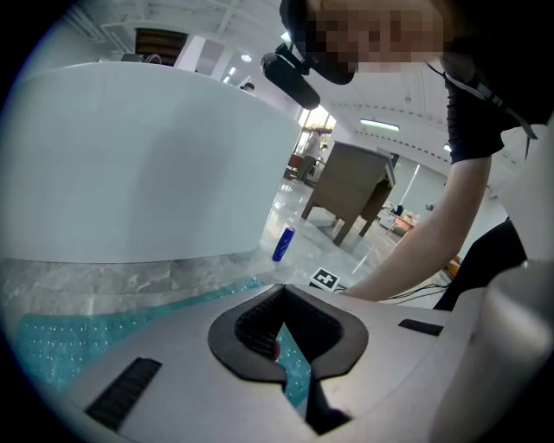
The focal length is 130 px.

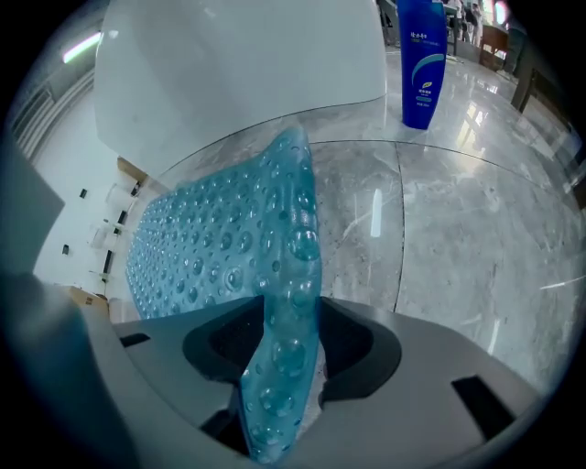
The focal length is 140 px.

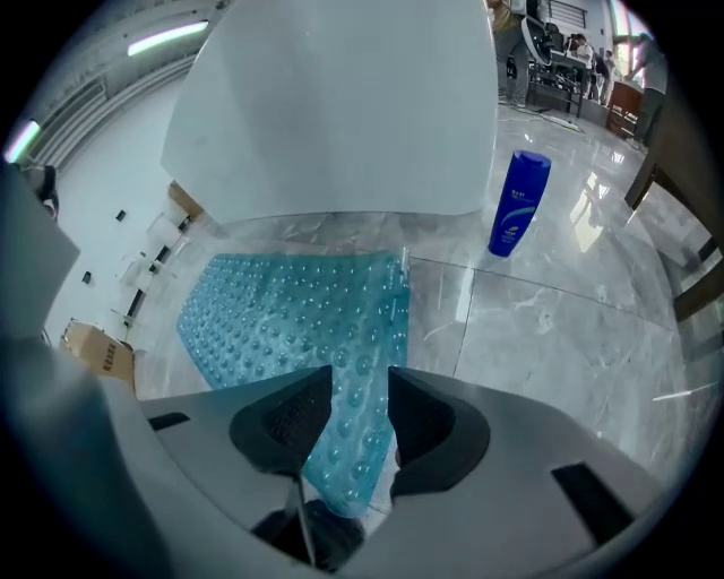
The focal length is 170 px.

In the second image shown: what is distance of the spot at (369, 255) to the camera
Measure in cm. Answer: about 10.6 centimetres
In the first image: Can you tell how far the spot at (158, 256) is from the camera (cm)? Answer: about 34.0 centimetres
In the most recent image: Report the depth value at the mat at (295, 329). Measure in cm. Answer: about 29.8 centimetres
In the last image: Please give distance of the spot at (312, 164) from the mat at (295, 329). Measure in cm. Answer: about 36.9 centimetres
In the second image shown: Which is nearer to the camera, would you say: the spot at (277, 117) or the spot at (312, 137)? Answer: the spot at (312, 137)
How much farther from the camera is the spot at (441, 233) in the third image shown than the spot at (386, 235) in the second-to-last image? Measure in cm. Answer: 21.1 centimetres
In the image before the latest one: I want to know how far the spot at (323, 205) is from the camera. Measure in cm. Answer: about 13.8 centimetres
